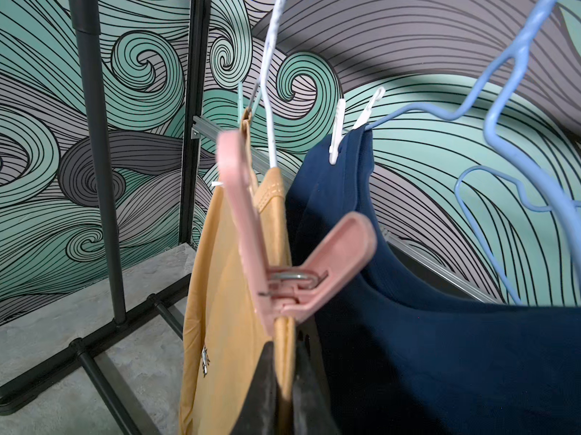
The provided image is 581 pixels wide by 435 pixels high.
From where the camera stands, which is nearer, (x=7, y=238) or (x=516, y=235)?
(x=516, y=235)

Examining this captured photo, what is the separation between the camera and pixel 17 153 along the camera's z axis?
0.406 meters

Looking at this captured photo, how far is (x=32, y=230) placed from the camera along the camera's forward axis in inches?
18.79

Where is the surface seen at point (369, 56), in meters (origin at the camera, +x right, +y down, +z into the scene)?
(0.121, -0.234, 0.383)

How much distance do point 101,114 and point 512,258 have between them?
586mm

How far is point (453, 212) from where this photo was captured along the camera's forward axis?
0.385 m

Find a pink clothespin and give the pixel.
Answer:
[301,271]

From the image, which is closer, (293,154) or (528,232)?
(528,232)

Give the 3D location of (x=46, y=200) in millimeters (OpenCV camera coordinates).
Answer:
(-497, -32, 473)

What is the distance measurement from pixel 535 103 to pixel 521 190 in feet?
0.327

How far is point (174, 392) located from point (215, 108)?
0.601m

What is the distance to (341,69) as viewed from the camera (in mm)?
411

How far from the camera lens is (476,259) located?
38.6 centimetres

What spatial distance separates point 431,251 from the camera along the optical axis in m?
0.420

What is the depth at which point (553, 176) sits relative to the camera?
1.030 ft

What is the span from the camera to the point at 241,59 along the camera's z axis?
516mm

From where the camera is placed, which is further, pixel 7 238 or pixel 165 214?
pixel 165 214
